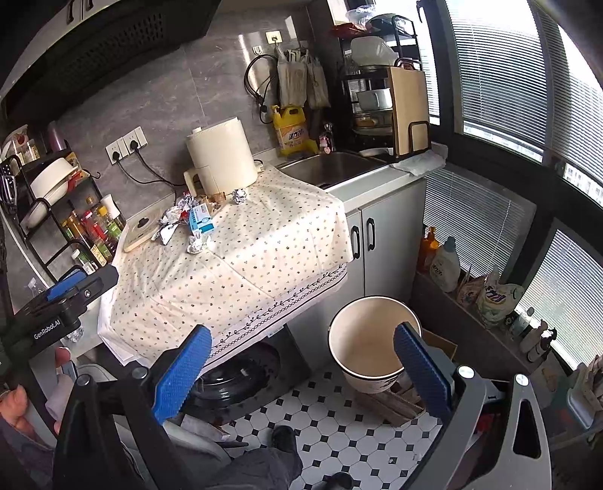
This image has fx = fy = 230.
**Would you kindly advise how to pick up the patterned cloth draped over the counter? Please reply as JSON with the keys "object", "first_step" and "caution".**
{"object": "patterned cloth", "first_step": "Clear away the items resting on top of it, then pinch a hanging edge", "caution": "Lift slowly so that nothing is dragged off the counter"}

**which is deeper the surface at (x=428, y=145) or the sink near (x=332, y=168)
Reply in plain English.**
Seen from the camera, of the surface at (x=428, y=145) and the sink near (x=332, y=168) the further one is the sink near (x=332, y=168).

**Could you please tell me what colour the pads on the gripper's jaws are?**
The pads on the gripper's jaws are blue.

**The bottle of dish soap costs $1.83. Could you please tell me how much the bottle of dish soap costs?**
The bottle of dish soap costs $1.83.

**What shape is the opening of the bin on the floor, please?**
Round, like a circle.

